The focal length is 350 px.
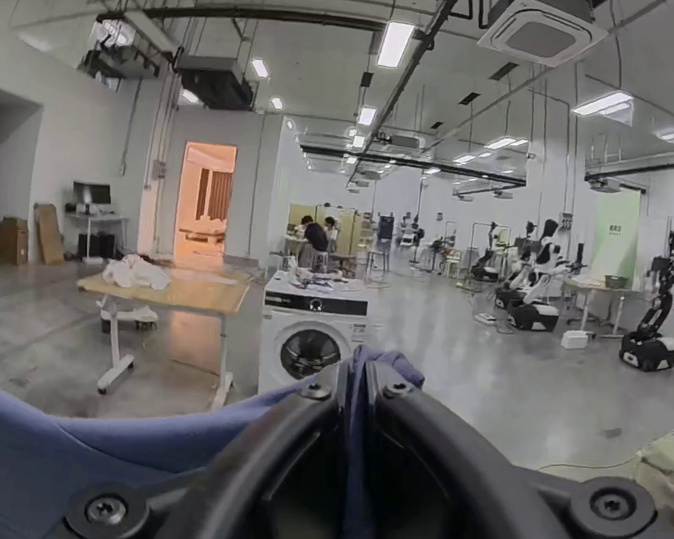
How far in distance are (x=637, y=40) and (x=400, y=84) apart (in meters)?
4.96

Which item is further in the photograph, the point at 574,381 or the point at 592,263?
the point at 592,263

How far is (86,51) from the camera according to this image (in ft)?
14.54

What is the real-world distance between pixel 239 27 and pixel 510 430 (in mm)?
8801

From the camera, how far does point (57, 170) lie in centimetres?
433.2

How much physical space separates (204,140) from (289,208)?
100.36 inches

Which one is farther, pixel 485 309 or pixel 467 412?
pixel 485 309

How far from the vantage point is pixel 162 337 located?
3.00 metres

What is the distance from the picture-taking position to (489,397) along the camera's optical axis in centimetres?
256.4

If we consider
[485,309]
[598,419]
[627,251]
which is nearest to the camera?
[598,419]

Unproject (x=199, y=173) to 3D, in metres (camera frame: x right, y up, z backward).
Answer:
(-3.000, 1.981, -6.964)

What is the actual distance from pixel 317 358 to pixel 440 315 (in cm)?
344.3

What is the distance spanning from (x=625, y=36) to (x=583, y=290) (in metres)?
5.08

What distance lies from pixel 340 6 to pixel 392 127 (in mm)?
4145

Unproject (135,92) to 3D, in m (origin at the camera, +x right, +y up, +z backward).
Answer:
(-4.055, 3.286, -5.526)

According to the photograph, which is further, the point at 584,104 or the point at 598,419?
the point at 584,104

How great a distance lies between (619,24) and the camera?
268.8 cm

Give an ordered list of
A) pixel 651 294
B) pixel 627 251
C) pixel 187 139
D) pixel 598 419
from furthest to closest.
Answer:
pixel 187 139, pixel 627 251, pixel 651 294, pixel 598 419

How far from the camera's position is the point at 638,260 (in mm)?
3662

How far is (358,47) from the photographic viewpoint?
6973mm

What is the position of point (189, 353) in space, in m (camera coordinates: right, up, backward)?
(-1.269, -0.745, -2.814)

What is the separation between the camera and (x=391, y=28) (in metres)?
3.18

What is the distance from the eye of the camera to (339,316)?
1.94 meters
